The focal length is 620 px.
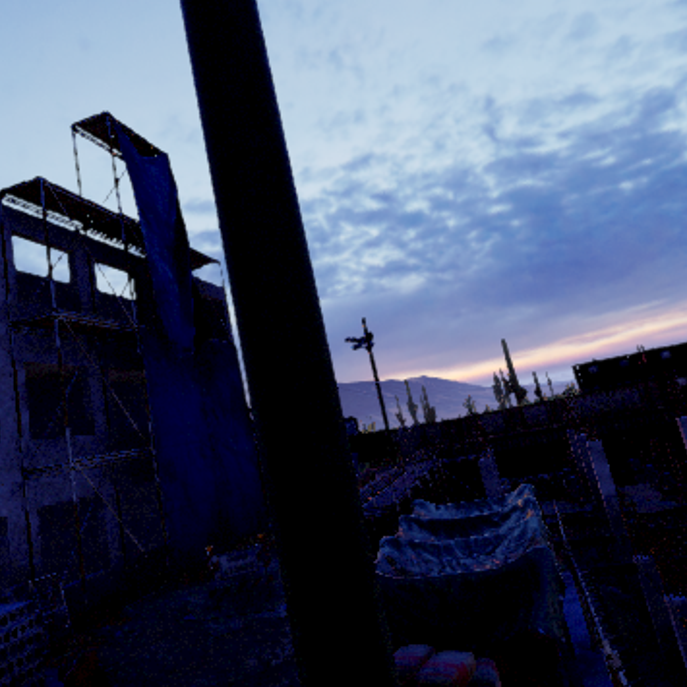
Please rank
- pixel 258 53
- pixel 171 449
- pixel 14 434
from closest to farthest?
pixel 258 53, pixel 14 434, pixel 171 449

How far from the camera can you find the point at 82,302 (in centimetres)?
1993

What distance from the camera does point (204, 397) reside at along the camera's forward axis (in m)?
23.4

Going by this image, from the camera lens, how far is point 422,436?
60.3m

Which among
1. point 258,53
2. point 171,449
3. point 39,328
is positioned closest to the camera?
point 258,53

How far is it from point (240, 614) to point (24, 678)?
525 centimetres

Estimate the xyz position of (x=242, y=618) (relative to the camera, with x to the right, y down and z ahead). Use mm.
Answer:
(-2273, 5921, 13969)

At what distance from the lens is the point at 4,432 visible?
1561 cm

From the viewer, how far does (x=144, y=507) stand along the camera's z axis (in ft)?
91.8

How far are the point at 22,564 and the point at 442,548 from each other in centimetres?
1148

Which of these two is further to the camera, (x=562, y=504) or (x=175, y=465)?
(x=562, y=504)

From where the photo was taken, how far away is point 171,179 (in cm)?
2415

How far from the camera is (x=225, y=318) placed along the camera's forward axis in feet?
103

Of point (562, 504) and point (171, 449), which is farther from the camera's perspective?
point (562, 504)

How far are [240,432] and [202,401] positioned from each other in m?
3.31

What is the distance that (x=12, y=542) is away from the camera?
15241mm

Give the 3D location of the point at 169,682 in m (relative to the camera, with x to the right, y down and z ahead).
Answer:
(-3.03, 5.72, 10.88)

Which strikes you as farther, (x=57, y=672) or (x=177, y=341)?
(x=177, y=341)

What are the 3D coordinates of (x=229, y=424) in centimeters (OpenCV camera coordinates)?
(-470, 317, 2502)

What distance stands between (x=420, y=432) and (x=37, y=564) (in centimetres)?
4627

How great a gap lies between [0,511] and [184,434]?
23.2ft

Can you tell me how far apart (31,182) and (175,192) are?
7.79 meters

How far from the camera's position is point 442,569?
9.09m
